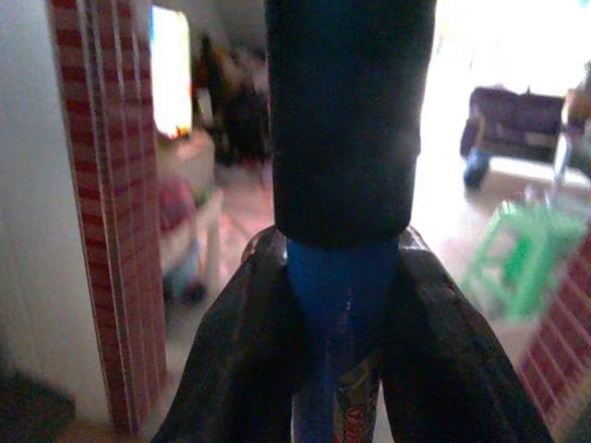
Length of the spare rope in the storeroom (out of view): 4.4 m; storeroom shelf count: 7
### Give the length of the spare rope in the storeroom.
4.4 m

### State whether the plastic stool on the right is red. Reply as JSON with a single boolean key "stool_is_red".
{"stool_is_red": false}

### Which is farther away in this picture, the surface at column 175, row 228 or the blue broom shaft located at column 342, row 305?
the surface at column 175, row 228

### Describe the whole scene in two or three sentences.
A blue pole with a black upper section stands upright in the foreground, between dark gripper fingers. Behind it is a blurry room with red-tiled edges on both sides, a green plastic stool on the right and a bright screen-like rectangle on the left. Strong light comes in from the upper right.

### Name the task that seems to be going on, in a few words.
Gripping a blue pole or handle

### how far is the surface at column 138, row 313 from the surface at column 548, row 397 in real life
approximately 33.2 in

